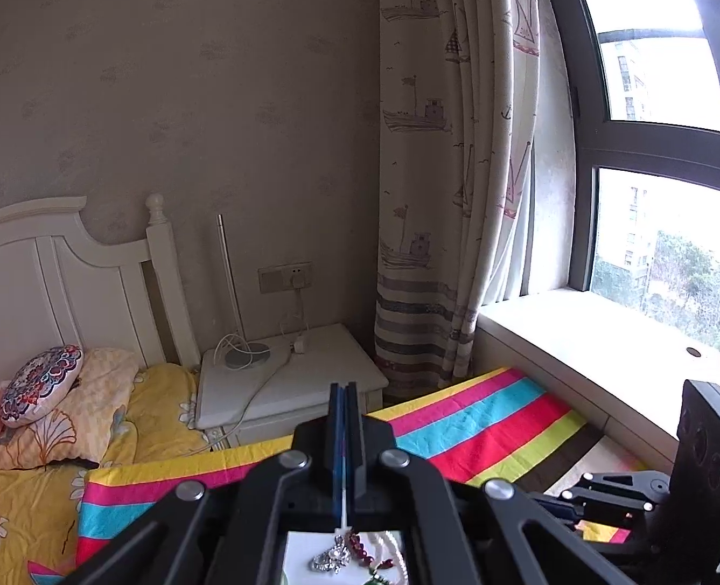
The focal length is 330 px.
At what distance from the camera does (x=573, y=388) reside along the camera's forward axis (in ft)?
1.633

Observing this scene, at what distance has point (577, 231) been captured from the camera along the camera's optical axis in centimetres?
83.9

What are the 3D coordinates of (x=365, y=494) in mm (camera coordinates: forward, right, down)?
(68, 2, 47)

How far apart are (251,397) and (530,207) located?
880 mm

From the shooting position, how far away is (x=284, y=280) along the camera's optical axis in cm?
111.0

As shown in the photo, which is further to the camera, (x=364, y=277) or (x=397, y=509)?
(x=364, y=277)

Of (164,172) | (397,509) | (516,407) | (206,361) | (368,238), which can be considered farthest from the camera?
(368,238)

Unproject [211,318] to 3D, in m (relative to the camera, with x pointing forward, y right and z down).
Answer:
(1.050, -0.503, 0.085)

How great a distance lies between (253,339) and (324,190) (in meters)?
0.572

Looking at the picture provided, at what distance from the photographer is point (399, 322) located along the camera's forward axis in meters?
0.930

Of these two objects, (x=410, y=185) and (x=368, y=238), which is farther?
(x=368, y=238)

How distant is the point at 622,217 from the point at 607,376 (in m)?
0.554

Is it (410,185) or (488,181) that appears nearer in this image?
(488,181)

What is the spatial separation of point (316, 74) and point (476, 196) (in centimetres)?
72.4

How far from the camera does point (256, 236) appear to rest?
1036 millimetres

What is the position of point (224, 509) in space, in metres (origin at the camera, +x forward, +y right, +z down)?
(0.061, -0.031, 0.050)

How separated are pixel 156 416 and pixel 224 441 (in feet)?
0.705

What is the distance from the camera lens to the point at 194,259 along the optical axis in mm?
979

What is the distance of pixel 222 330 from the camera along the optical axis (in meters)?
1.072

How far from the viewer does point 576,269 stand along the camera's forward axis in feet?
2.860

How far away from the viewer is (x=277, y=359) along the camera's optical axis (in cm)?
99.5

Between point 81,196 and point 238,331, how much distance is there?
2.340ft

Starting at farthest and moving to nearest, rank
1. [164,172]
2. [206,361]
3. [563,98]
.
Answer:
[206,361] > [164,172] > [563,98]
